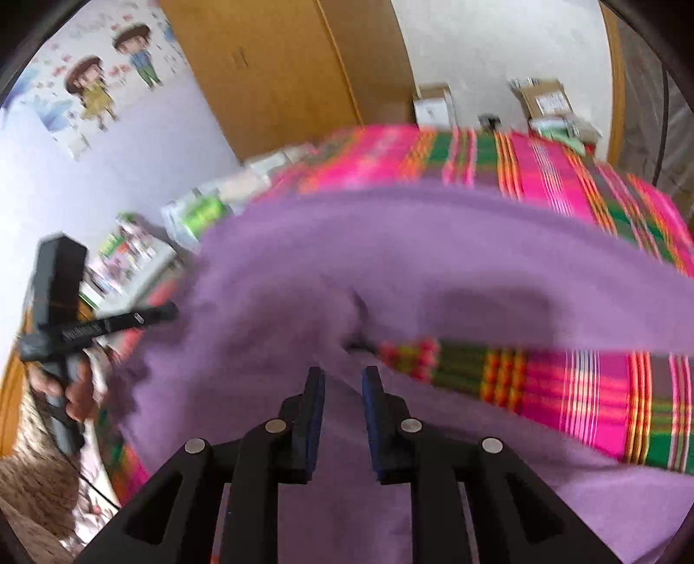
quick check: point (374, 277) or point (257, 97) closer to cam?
Point (374, 277)
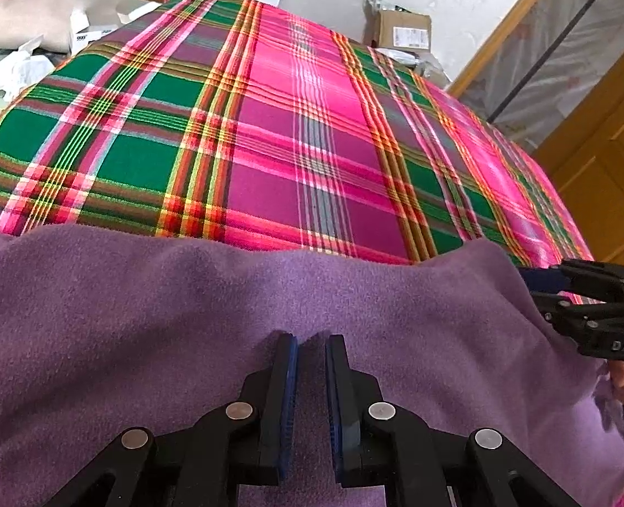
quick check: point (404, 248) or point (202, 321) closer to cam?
Point (202, 321)
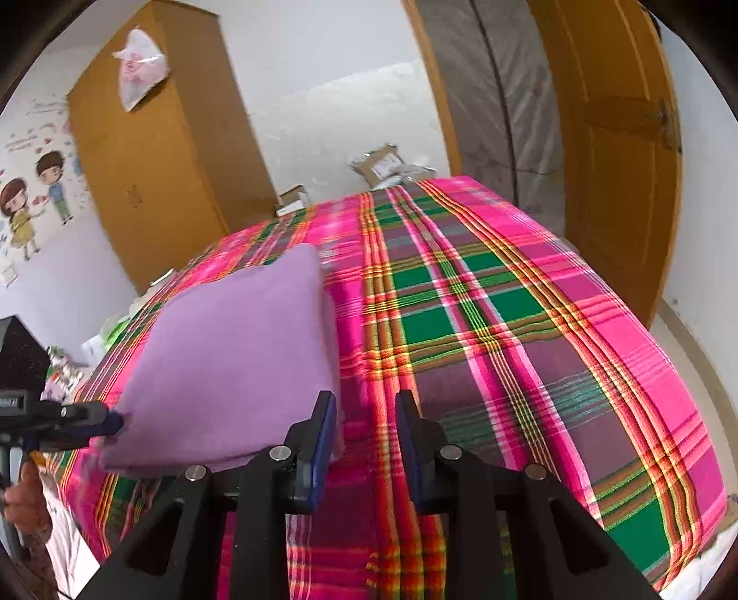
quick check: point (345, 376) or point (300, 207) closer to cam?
Point (345, 376)
